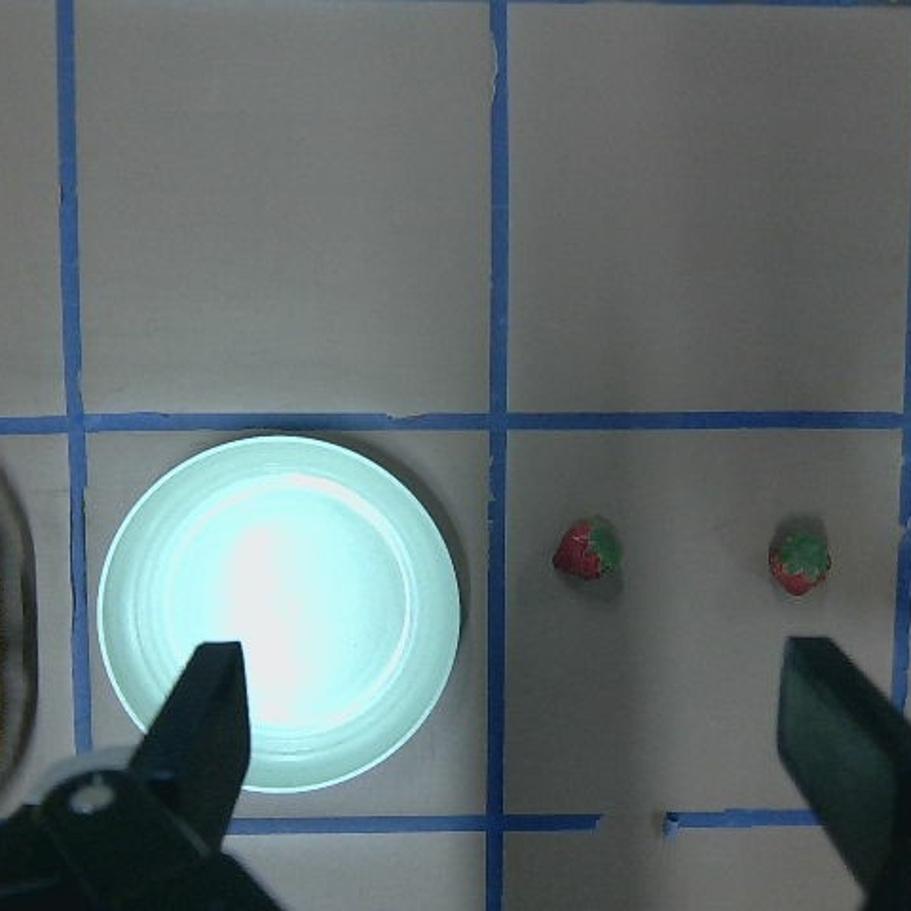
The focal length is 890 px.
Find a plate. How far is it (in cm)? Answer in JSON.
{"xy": [283, 545], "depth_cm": 50.1}
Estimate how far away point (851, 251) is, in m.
0.506
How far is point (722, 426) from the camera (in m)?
0.511
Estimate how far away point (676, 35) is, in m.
0.494
